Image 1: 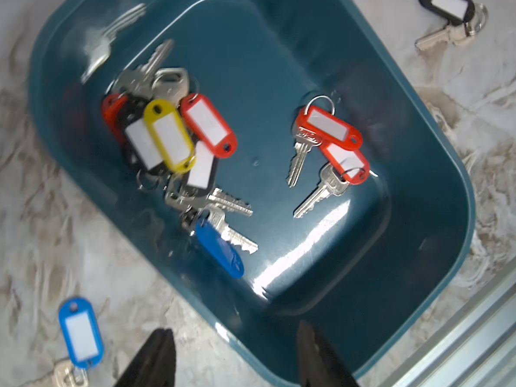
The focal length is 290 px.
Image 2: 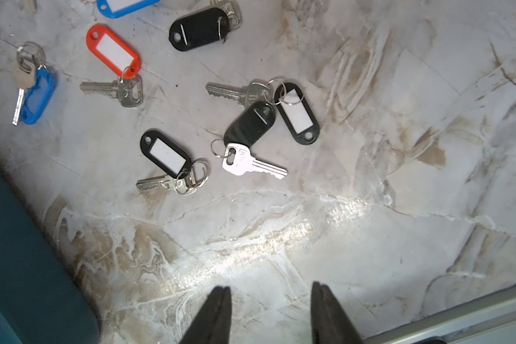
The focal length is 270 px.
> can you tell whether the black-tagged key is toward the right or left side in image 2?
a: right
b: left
b
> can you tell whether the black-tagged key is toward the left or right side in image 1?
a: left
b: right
b
